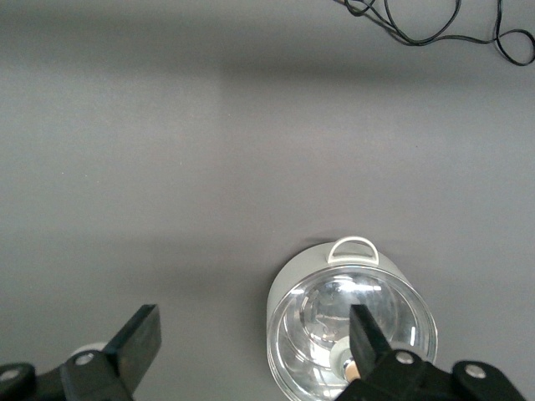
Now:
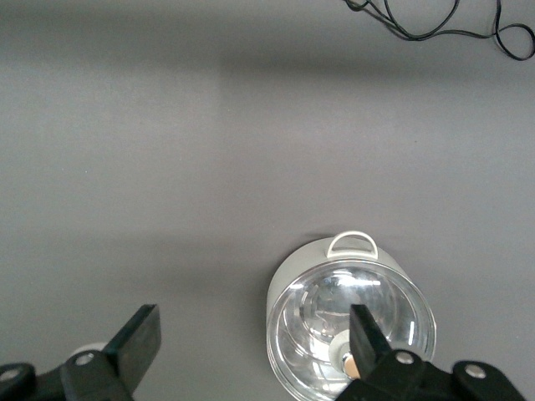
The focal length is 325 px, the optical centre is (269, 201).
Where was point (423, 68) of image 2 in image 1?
[424, 73]
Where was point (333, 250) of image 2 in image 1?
[333, 255]
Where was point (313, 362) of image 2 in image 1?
[314, 367]
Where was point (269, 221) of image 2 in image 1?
[270, 226]
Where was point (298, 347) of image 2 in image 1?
[298, 352]
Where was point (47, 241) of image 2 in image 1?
[46, 245]
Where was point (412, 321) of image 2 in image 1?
[413, 326]
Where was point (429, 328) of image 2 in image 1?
[430, 334]
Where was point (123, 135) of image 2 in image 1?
[123, 139]
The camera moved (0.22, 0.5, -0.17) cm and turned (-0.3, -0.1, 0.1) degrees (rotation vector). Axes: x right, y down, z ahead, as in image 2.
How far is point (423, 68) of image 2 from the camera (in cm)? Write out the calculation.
Match in image 1: (424, 73)
Lens distortion: small
Without the rotation = (424, 73) rotated by (0.3, 0.1, -0.1) degrees = (425, 71)
Disparity in y = 71 - 68 = 3 px, too small to triangulate
Depth by eye ~ 53.3 cm
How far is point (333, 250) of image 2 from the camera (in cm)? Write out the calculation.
Match in image 1: (333, 255)
Lens distortion: small
Without the rotation = (333, 255) rotated by (0.3, 0.1, -0.1) degrees = (334, 253)
Disparity in y = 253 - 250 = 3 px, too small to triangulate
Depth by eye ~ 46.6 cm
